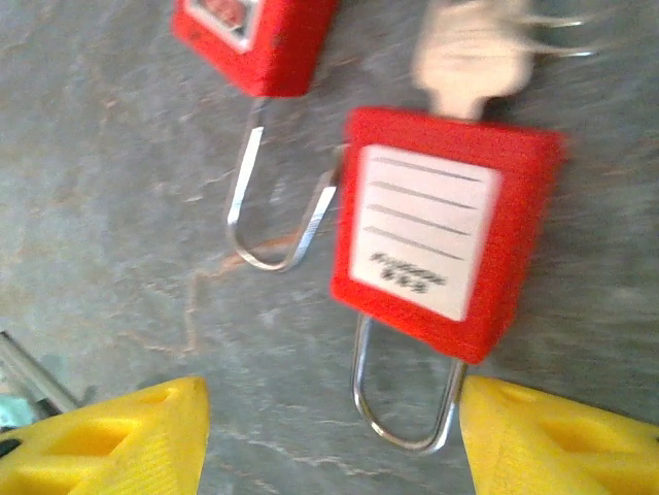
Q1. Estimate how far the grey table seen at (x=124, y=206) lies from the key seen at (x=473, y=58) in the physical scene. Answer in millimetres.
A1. Just about 187mm.

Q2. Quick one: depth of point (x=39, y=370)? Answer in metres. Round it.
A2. It's about 0.44m away.

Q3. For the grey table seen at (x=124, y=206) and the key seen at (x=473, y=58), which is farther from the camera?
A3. Probably the grey table.

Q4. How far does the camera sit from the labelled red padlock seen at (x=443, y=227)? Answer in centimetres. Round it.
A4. That's 8cm.

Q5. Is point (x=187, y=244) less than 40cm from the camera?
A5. yes

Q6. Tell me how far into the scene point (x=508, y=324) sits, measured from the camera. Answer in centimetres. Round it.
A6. Approximately 9cm.

